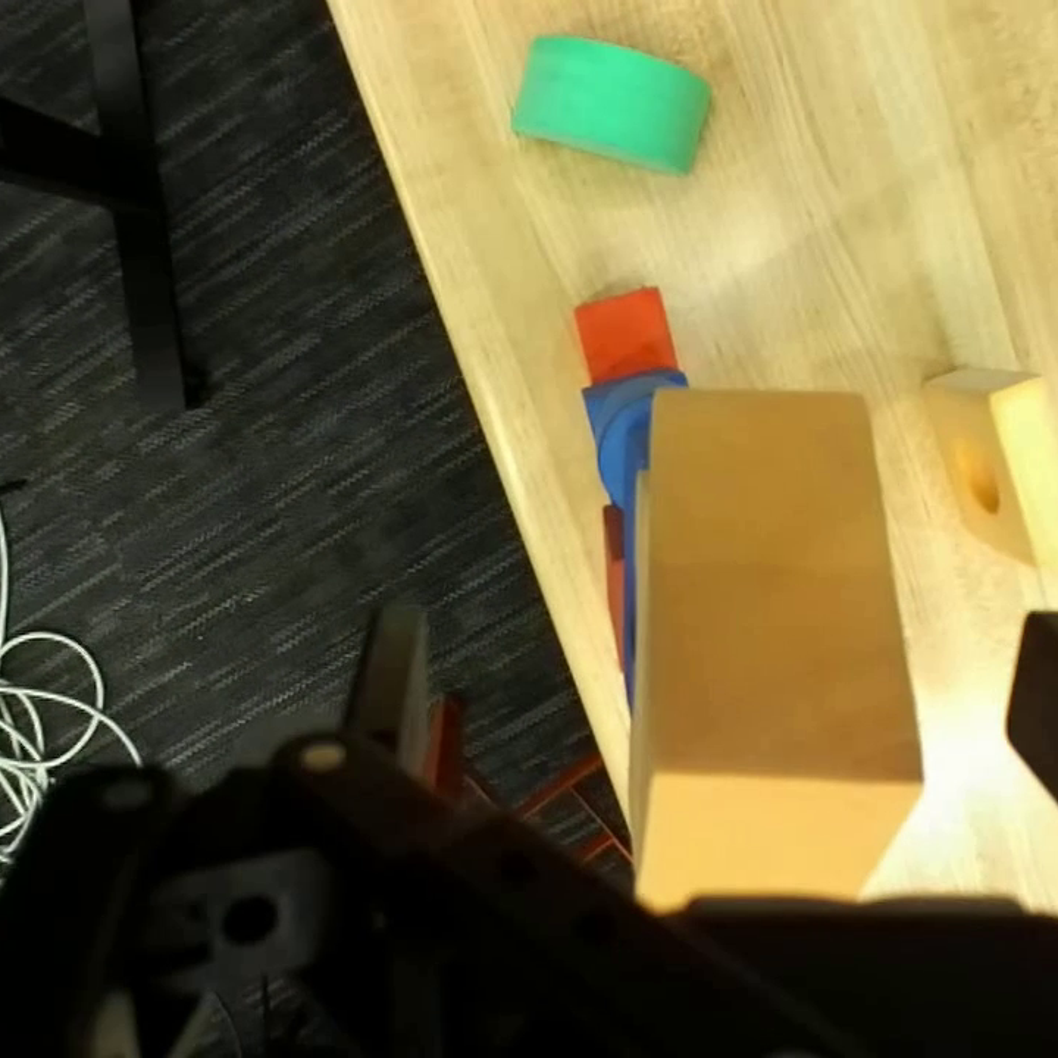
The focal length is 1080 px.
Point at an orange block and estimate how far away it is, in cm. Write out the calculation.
Location: (625, 340)
Edges: (582, 347), (667, 326)
Size in the image = √((667 − 582)² + (347 − 326)²) = 88 px
True size ≈ 3.7 cm
Depth = focal length × true size ÷ size in the image = 1080 × 3.7 ÷ 88 = 45.4 cm
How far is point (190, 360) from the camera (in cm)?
144.9
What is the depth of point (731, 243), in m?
0.48
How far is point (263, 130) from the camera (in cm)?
139.7
